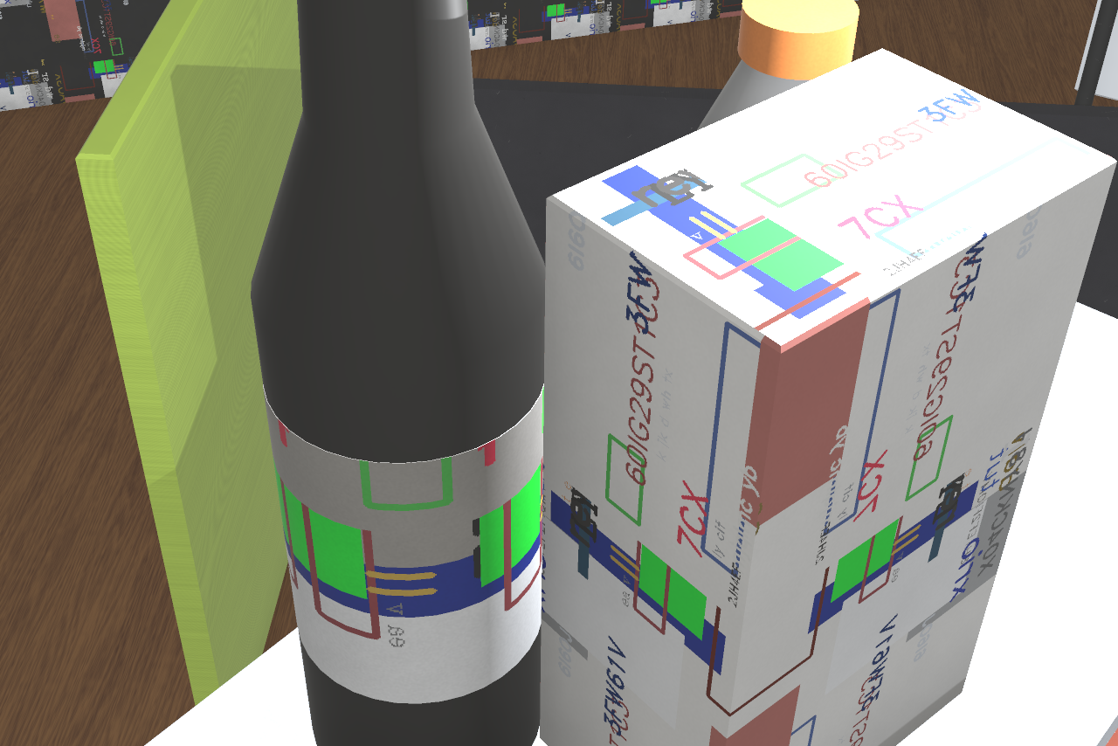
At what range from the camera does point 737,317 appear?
25.1 centimetres

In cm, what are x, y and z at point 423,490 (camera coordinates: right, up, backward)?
(-2.7, -2.4, -30.1)

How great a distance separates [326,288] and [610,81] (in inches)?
135.22

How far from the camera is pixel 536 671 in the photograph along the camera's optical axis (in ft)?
1.21

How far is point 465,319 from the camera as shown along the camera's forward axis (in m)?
0.28

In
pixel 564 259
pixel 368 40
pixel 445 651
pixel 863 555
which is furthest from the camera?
pixel 445 651

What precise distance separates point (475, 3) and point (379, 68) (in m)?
3.53

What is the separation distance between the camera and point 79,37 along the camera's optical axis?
11.250 ft

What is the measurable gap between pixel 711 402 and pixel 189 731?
19.1cm

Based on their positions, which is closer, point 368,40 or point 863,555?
point 368,40

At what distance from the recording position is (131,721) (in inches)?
84.57

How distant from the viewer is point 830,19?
0.38 meters

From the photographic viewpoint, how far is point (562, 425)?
1.017 ft

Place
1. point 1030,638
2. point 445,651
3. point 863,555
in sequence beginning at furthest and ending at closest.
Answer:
point 1030,638 > point 445,651 > point 863,555

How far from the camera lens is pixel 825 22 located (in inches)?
14.92

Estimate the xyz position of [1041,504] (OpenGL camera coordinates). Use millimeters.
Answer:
(147, -40, -454)

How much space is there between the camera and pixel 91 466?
2.56 meters

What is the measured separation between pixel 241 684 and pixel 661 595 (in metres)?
0.14

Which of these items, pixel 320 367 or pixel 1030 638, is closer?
pixel 320 367

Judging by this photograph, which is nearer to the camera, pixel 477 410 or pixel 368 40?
pixel 368 40

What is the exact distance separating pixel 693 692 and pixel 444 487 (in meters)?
0.07

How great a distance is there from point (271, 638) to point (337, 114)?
82.40 inches

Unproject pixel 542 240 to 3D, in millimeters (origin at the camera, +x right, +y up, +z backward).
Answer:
(-16, 131, -1480)
